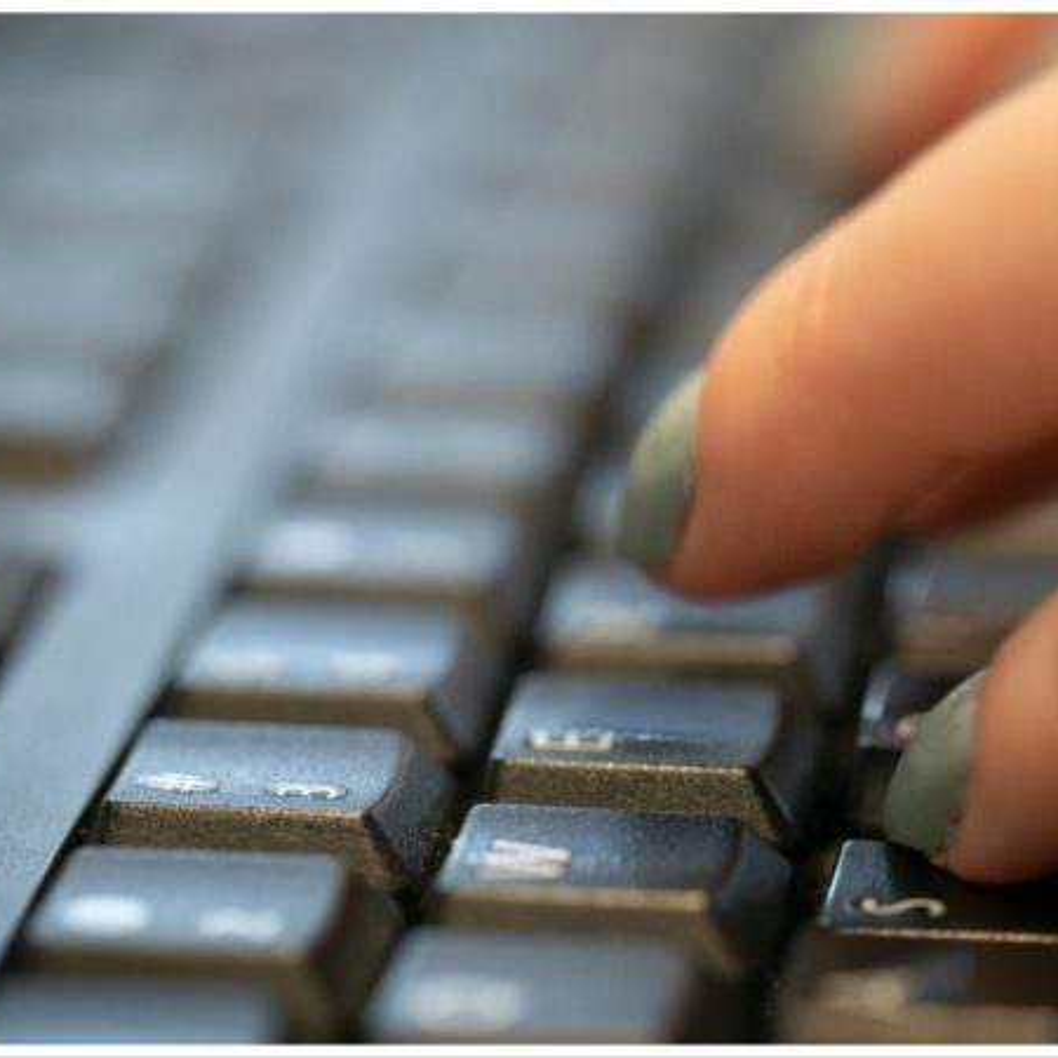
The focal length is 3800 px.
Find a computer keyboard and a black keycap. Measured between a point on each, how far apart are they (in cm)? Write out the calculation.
Computer keyboard: pixel (391, 581), depth ≈ 23.2 cm
Black keycap: pixel (217, 925), depth ≈ 18.9 cm
Difference across the image ≈ 1.7 cm
Depth difference = 23.2 - 18.9 = 4.3 cm
Total distance = sqrt(difference across the image^2 + depth difference^2) = sqrt(1.7^2 + 4.3^2) = 4.6 cm
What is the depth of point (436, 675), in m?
0.218
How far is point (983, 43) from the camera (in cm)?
29.5
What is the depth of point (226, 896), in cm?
19.2
